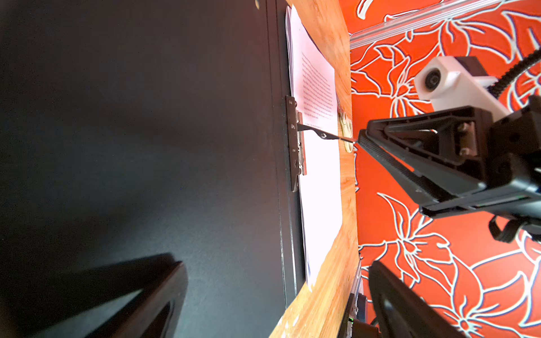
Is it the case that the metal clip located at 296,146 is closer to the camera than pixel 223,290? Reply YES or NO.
NO
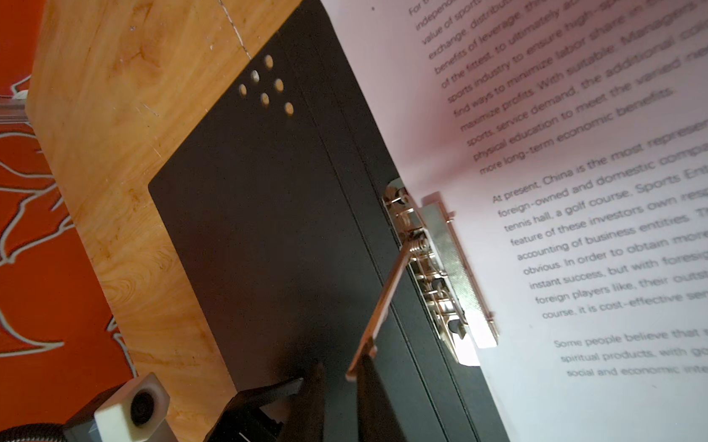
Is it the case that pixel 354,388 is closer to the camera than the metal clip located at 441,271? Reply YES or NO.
NO
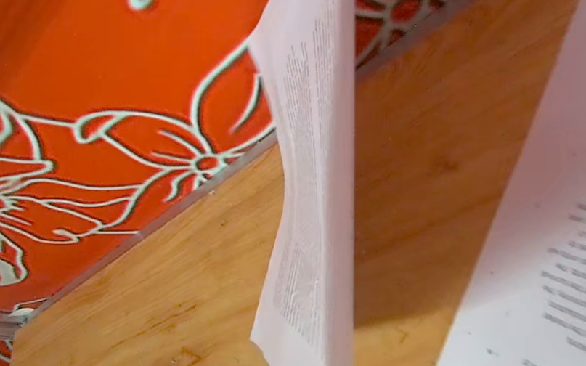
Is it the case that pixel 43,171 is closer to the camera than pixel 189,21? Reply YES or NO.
NO
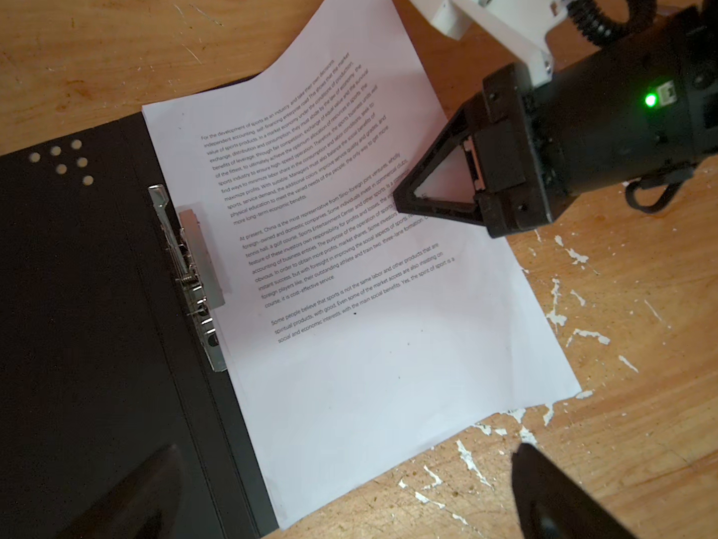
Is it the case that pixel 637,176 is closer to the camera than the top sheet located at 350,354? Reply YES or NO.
YES
